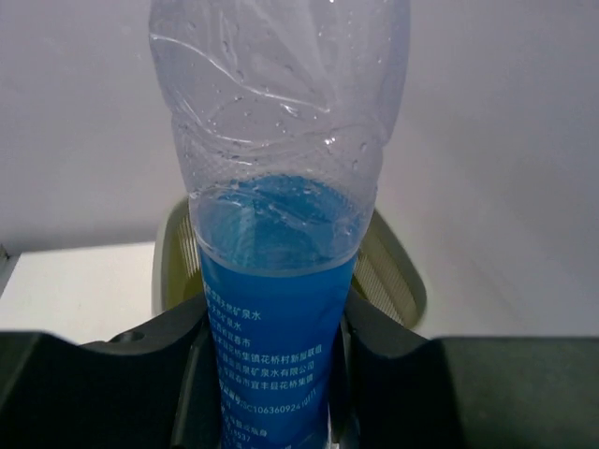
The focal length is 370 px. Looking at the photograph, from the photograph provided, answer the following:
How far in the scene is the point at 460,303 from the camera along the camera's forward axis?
1.706ft

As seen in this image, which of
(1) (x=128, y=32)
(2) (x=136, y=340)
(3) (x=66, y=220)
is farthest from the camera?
(3) (x=66, y=220)

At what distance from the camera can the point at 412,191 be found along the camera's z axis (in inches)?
24.17

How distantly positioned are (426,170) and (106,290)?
0.600m

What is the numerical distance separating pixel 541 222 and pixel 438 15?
1.057 ft

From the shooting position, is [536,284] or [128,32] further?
[128,32]

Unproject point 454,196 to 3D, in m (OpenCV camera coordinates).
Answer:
(0.218, -0.047, 0.515)

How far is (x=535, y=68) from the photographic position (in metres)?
0.376

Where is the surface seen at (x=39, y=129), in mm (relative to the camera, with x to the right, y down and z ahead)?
(-443, -171, 616)

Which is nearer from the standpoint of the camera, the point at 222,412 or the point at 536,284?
the point at 222,412

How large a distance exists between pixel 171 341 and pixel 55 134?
0.710 metres

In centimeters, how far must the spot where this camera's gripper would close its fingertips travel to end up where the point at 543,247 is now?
35.6

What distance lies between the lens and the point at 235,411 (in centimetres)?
9.4

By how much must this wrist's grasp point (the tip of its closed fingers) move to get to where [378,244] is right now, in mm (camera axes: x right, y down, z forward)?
(96, 0, 267)

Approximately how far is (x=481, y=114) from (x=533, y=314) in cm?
24.5

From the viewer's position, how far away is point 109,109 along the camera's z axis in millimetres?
626

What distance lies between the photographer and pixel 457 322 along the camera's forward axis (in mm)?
529

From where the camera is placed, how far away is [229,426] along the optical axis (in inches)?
3.87

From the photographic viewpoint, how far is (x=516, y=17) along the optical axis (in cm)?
39.1

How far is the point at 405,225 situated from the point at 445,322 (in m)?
0.176

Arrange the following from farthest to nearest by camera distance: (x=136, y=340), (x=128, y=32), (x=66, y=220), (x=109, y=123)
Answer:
(x=66, y=220)
(x=109, y=123)
(x=128, y=32)
(x=136, y=340)

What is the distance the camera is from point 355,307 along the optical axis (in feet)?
0.318

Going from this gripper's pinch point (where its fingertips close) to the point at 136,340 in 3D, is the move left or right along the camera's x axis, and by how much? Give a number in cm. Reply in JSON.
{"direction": "left", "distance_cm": 2.6}

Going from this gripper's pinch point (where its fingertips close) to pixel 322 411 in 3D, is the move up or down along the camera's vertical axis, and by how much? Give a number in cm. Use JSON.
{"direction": "down", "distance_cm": 3.4}

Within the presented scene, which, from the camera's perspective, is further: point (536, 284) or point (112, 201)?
point (112, 201)

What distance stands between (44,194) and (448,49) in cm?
73.9

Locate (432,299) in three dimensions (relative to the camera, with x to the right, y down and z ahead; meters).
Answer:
(0.118, 0.062, 0.323)
